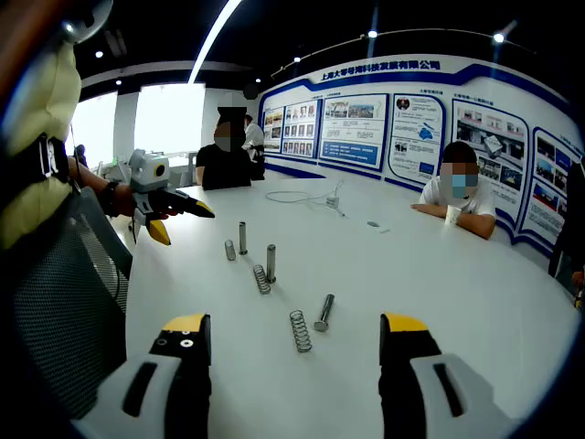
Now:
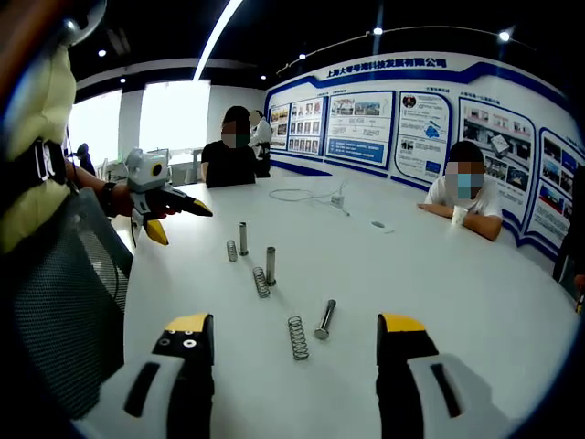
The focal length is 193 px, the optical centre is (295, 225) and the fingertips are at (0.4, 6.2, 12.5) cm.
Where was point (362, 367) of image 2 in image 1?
[363, 362]
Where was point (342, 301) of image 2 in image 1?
[339, 295]
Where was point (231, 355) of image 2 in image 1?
[230, 354]
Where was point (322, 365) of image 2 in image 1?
[322, 358]
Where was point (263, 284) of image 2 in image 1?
[264, 281]
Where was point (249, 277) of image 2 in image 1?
[250, 275]
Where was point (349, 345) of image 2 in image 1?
[349, 337]
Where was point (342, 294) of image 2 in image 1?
[340, 290]
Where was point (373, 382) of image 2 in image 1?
[375, 382]
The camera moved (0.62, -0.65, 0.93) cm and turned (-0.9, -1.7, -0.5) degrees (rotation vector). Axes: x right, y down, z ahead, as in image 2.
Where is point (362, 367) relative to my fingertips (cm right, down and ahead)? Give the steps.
Same point in image 1: (363, 362)
Lens distortion: too large to triangulate
Depth by eye ≈ 15.1 cm
Right of the camera ≈ 6.9 cm
Down from the camera ≈ 14.6 cm
From the fingertips = (right, down, depth) − fingertips = (6.9, 14.6, 15.1) − (0.4, 6.2, 12.5) = (6.5, 8.4, 2.6) cm
Would the fingertips close on that exact spot? no
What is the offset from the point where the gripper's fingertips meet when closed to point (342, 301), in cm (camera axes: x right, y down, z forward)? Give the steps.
Same point in image 1: (339, 295)
Lens distortion: small
Corrected for the turn = (339, 295) rotated by (0.9, 1.7, 0.5) degrees = (344, 292)
Parallax in y = 292 − 301 = -9 px, too small to triangulate
Depth by eye ≈ 24.5 cm
Right of the camera ≈ 6.3 cm
Down from the camera ≈ 10.4 cm
From the fingertips = (right, down, depth) − fingertips = (6.3, 10.4, 24.5) − (0.4, 6.2, 12.5) = (5.9, 4.2, 12.0) cm
Would the fingertips close on that exact spot? no
